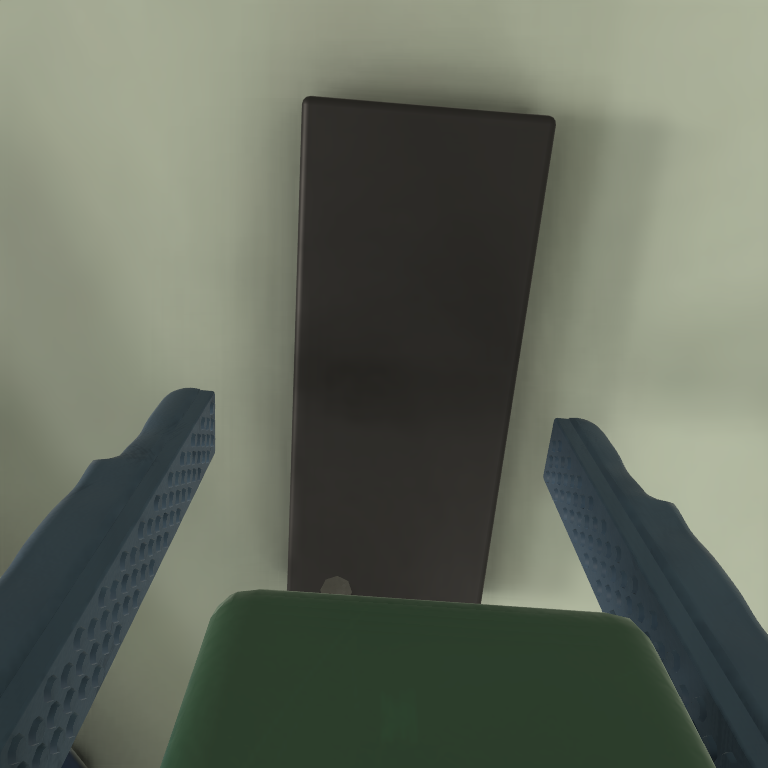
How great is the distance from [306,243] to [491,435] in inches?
2.83

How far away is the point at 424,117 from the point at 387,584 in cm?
13.2

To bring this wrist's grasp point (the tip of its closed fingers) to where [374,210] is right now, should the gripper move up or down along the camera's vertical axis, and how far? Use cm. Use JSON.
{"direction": "up", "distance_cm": 5.5}

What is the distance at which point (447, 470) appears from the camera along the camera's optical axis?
0.637ft

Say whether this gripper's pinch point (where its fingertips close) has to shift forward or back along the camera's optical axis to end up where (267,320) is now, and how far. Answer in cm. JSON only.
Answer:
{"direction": "forward", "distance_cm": 2.8}

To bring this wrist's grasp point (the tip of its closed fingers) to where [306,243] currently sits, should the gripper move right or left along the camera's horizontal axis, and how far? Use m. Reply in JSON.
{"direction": "left", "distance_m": 0.019}

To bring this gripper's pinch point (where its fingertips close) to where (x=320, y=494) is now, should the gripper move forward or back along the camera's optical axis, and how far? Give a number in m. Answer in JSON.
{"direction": "forward", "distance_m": 0.028}

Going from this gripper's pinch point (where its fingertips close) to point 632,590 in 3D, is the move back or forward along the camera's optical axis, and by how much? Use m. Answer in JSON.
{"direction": "back", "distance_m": 0.056}

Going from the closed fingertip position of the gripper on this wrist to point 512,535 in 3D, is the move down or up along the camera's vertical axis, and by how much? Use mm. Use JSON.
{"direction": "down", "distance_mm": 37}

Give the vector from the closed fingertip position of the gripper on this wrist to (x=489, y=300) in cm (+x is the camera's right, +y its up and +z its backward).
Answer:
(2.7, 3.4, -0.8)

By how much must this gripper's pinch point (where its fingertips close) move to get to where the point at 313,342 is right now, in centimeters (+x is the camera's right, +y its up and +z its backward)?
(-1.8, 2.3, -1.2)

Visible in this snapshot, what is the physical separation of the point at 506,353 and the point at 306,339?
53mm

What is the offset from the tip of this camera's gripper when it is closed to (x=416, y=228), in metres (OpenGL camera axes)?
(0.008, 0.051, -0.001)

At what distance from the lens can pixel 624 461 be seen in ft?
0.701

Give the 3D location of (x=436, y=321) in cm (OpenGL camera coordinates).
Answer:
(1.4, 1.6, -17.8)

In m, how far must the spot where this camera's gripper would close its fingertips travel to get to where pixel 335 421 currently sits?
0.024

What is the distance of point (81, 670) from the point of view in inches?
3.56

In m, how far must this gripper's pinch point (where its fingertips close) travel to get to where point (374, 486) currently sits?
0.032

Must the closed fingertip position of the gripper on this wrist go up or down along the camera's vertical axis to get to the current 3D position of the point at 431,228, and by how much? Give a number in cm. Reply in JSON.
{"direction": "up", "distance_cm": 5.1}

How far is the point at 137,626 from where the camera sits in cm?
23.6
